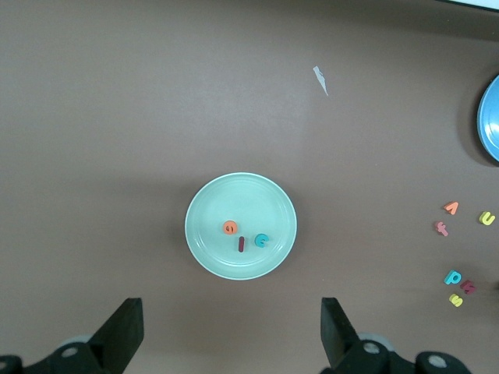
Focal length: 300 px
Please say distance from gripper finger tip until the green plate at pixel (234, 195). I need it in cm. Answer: About 38.5 centimeters from the green plate at pixel (234, 195).
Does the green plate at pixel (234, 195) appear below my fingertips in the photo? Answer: No.
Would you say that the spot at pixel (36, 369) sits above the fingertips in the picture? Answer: No.
